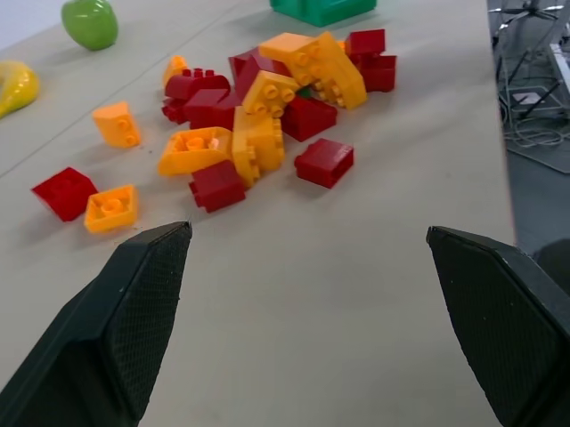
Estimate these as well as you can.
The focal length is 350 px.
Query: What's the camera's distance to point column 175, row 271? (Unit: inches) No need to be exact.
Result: Looks like 4 in.
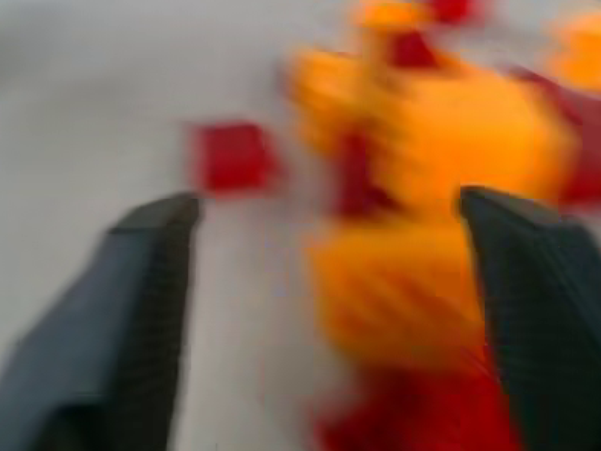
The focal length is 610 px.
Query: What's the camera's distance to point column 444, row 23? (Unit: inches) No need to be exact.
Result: Looks like 13 in.
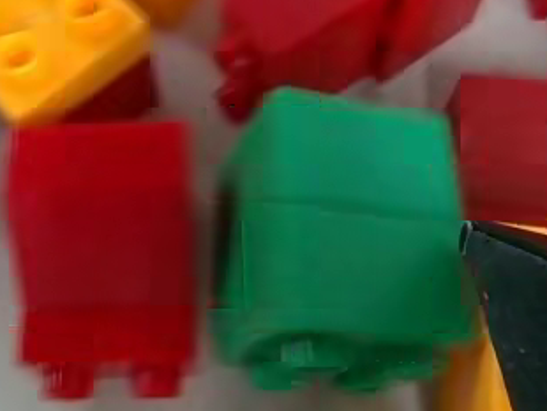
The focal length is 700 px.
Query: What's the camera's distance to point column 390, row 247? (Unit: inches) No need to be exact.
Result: Looks like 4 in.
